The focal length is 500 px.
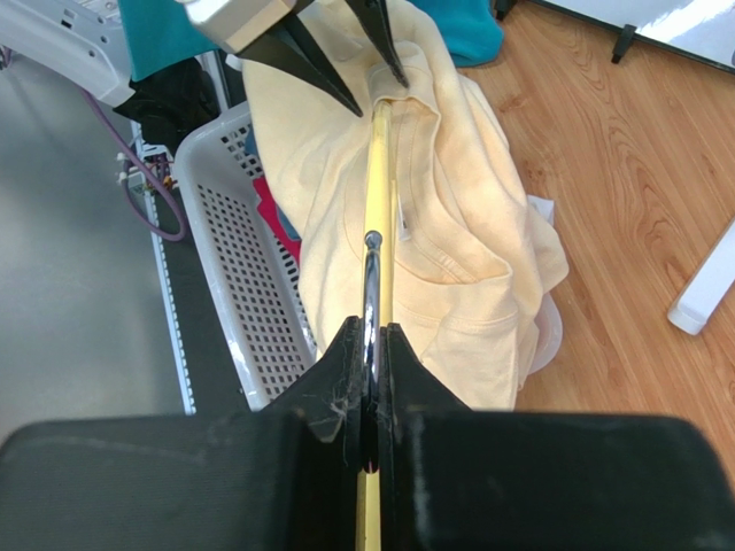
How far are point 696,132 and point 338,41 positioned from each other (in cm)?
40.6

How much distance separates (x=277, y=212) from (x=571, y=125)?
13.30 inches

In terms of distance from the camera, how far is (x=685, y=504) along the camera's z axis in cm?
3.0

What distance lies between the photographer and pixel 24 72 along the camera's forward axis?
0.71 m

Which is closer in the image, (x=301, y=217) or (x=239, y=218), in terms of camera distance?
(x=301, y=217)

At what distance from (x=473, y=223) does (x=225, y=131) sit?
11.79 inches

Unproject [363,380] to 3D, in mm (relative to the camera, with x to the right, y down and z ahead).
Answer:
(-1, 21, 98)

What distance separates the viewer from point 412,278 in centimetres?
34.4

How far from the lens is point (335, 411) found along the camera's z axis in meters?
0.08

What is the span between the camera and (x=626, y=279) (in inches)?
19.36

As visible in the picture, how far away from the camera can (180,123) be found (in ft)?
1.66

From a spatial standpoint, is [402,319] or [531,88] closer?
[402,319]

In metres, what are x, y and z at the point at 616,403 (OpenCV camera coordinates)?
(0.238, 0.122, 0.465)

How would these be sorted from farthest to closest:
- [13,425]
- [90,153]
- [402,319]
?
1. [90,153]
2. [13,425]
3. [402,319]

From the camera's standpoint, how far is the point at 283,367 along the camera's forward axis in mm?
475

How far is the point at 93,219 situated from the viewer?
0.62m

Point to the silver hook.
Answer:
(369, 287)

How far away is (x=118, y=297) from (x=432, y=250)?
42.3cm
